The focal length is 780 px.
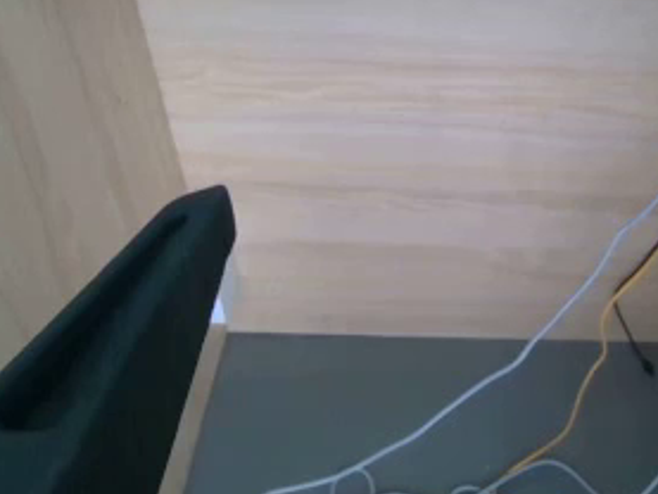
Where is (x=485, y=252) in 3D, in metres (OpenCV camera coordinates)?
(0.227, 0.009, 1.138)

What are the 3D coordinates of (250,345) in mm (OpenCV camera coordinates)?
(-114, 154, 1307)

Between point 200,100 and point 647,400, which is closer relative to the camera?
point 200,100

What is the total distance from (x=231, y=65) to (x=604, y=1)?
43.3 centimetres

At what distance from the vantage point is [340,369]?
4.148ft

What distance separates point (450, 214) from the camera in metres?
1.096

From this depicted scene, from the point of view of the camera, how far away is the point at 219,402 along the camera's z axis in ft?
4.102

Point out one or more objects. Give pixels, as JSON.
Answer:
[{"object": "cables", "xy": [504, 490]}]

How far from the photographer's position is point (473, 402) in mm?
1201

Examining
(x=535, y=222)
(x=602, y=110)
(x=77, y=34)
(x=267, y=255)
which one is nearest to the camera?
(x=77, y=34)

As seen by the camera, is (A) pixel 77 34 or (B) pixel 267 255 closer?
(A) pixel 77 34

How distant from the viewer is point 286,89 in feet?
3.241

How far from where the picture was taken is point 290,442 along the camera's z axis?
3.931 ft

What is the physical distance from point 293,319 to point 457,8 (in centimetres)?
59.5

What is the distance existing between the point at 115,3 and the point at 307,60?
209 millimetres

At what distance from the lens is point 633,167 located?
3.258 ft

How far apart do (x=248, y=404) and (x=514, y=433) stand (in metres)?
0.396

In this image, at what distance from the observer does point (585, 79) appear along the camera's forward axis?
3.006ft
